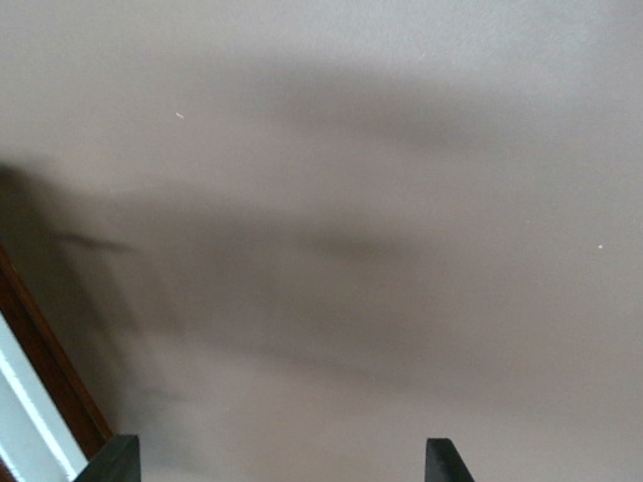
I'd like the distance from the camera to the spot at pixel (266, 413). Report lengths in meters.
0.488 meters
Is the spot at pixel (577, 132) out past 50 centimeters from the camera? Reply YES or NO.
NO
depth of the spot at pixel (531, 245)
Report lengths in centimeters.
37.6 centimeters
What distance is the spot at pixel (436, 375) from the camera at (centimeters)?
43.7 centimeters
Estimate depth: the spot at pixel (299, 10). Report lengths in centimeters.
33.4 centimeters
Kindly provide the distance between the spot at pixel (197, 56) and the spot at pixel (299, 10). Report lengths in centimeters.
8.1 centimeters
